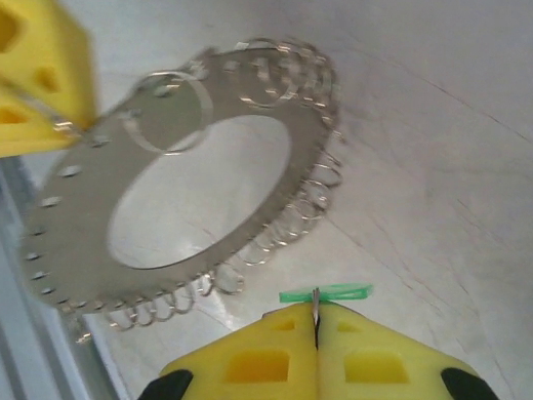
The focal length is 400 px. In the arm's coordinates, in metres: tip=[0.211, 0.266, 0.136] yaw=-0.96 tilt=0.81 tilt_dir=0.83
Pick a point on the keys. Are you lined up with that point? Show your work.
Keys: at (304, 185)
Spot straight below the gripper: (370, 318)
Error right in the image ~ -0.033 m
Error up in the image ~ 0.072 m
Image right, in the arm's axes = (cos(yaw), sin(yaw)) = (cos(-0.96), sin(-0.96)) = (0.574, -0.819)
Image up, in the arm's axes = (-sin(yaw), cos(yaw)) = (0.819, 0.574)
Move = error right * image right + error up * image up = -0.033 * (0.574, -0.819) + 0.072 * (0.819, 0.574) = (0.040, 0.068) m
Goal = tip + move = (0.211, 0.266) + (0.040, 0.068) = (0.251, 0.334) m
Distance to move = sqrt(0.040**2 + 0.068**2) = 0.079 m
Lined up (within 0.02 m)? 0.079 >= 0.02, so no
